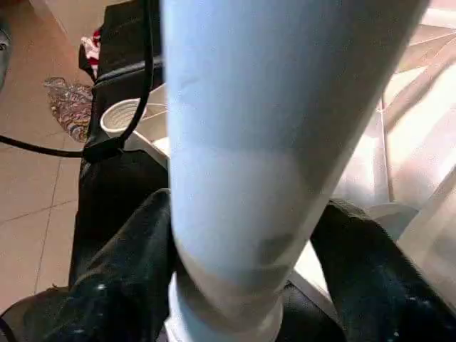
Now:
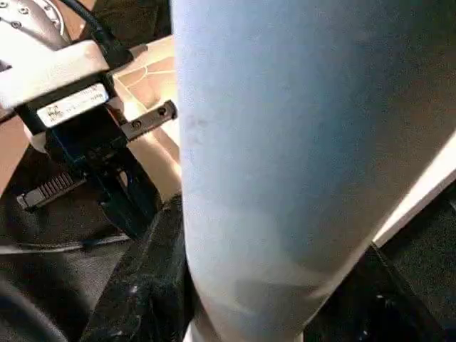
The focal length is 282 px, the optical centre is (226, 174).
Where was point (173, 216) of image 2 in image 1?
on the gripper
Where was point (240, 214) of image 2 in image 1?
moved
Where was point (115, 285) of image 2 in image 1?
on the gripper
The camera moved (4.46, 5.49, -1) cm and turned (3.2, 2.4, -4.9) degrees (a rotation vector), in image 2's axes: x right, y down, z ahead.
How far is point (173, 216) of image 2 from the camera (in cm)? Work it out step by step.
In image 1: it moves with the camera, so can't triangulate
Estimated depth ≈ 8.2 cm
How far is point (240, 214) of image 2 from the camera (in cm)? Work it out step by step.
In image 1: it moved, so can't triangulate
Estimated depth ≈ 5.1 cm
